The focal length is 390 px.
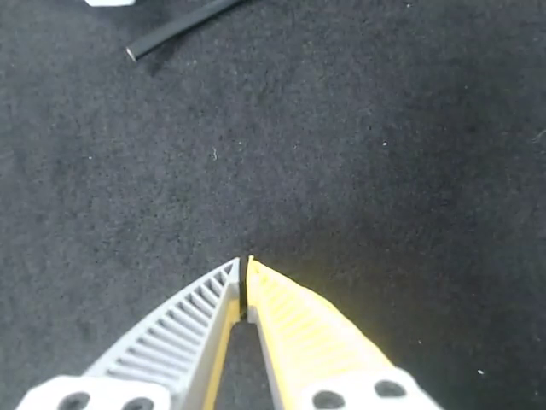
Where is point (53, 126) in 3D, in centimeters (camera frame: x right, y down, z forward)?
(-7.7, -2.7, 14.3)

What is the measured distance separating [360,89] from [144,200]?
87mm

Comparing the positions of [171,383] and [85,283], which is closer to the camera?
[171,383]

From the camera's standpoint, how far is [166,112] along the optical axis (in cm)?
14.2

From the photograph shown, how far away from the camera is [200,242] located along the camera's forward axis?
5.40 inches

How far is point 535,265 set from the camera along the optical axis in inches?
5.20

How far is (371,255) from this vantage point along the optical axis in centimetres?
13.5

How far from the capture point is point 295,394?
2.95 inches

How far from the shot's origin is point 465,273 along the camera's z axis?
0.13 metres

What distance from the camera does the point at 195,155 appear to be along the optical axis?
0.460 ft

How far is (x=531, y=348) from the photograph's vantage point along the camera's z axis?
13.0cm

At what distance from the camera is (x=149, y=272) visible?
0.14 metres

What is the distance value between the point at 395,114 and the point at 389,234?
4.3cm

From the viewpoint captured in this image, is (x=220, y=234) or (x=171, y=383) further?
(x=220, y=234)

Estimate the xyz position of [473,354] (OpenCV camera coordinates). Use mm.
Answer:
(70, 51, 130)

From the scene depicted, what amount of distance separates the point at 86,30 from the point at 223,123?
0.207 feet

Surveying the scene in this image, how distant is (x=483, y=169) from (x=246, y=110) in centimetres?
8.6

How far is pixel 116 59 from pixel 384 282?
0.13 m

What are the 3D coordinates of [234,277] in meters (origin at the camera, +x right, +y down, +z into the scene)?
(-0.009, 0.023, 0.114)

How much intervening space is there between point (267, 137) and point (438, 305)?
0.08m
